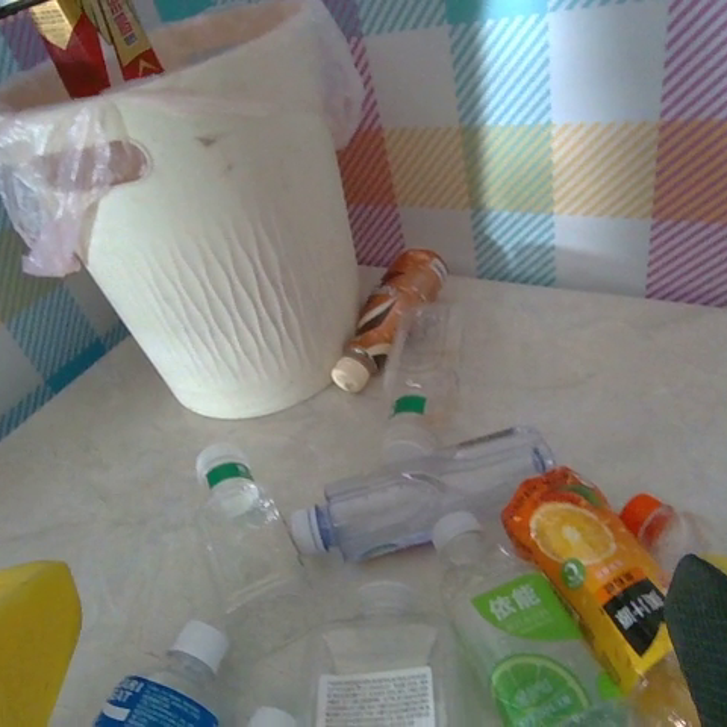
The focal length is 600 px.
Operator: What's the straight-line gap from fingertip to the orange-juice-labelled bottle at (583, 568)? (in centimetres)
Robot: 26.6 centimetres.
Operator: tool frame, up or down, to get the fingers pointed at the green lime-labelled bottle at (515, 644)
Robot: Down.
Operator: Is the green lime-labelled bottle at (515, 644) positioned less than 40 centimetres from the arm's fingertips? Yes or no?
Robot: Yes.
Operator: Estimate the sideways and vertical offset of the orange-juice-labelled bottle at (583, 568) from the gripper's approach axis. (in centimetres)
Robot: Right: 11.6 centimetres and down: 16.7 centimetres.
